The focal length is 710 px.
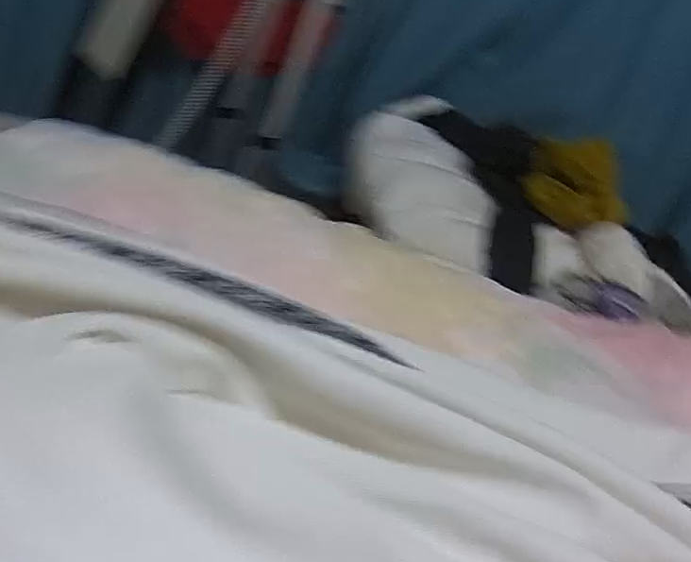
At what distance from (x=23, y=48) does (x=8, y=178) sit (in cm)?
129.0

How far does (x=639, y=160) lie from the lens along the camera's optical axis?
5.894ft

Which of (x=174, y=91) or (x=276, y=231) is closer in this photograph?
(x=276, y=231)

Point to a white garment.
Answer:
(1, 436)

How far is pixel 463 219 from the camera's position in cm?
131.4

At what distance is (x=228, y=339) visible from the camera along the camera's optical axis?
0.39m

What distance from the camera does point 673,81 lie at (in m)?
1.71

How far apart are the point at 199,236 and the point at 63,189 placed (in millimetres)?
122

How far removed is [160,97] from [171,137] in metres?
0.23

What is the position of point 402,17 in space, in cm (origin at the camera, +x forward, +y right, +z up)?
(163.2, 15.0, 63.3)

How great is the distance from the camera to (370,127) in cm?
150.3

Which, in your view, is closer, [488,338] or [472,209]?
[488,338]

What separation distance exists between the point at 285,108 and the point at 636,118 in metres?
0.93

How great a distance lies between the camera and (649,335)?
33.44 inches

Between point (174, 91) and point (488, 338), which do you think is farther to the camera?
point (174, 91)

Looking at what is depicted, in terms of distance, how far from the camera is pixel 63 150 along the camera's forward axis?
0.62 meters

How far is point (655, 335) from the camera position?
0.86m

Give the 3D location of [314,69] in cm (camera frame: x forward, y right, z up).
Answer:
(167.5, -6.1, 51.2)
